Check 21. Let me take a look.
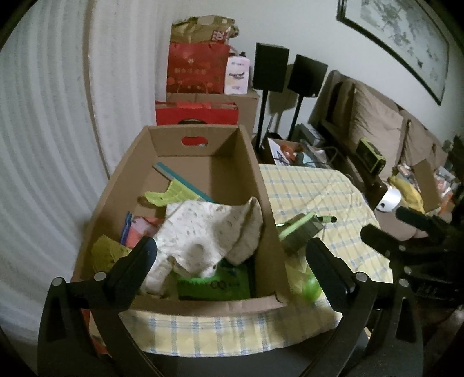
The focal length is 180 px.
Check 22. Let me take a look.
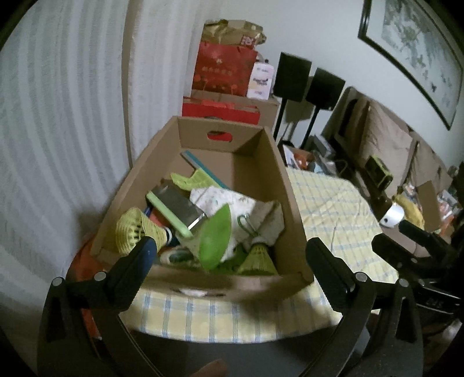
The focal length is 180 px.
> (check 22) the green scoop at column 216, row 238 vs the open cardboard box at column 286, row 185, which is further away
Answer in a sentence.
It would be the open cardboard box.
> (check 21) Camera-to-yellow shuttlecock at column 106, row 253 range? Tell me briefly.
Roughly 15.2 centimetres from the viewpoint.
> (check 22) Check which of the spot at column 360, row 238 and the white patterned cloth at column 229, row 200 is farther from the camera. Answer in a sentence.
The spot at column 360, row 238 lies farther out.
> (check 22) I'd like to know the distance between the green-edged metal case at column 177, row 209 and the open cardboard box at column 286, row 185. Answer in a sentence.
I get 15.9 centimetres.
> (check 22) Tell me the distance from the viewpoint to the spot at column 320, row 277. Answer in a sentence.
The camera is 7.8 centimetres from the spot at column 320, row 277.
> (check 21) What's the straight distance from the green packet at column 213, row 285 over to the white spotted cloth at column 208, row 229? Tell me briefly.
~7.8 centimetres
